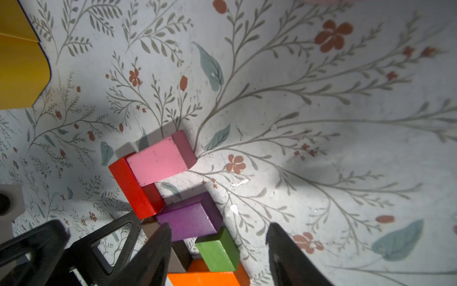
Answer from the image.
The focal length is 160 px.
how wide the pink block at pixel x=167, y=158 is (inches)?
1.1 in
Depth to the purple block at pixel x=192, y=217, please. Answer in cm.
13.9 cm
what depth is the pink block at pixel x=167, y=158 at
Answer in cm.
12.8 cm
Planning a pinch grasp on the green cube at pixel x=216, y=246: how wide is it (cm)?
3.2 cm
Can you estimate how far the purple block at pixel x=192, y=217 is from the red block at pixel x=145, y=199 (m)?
0.052 m
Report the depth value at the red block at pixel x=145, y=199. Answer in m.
0.155 m
